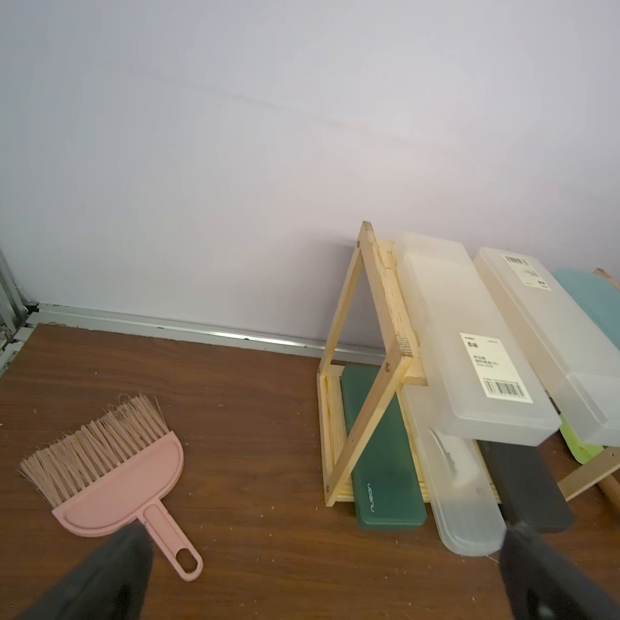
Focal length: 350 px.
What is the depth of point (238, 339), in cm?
53.1
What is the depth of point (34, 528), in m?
0.317
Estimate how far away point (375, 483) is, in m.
0.370
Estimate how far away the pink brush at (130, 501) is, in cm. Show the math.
True span ~ 18.6 cm
Opposite edges: (81, 426), (181, 577)
Apparent span = sqrt((181 - 81)**2 + (577 - 426)**2) = 181 px
Distance = focal length * true span / apparent span = 350 * 18.6 / 181 = 36.0 cm
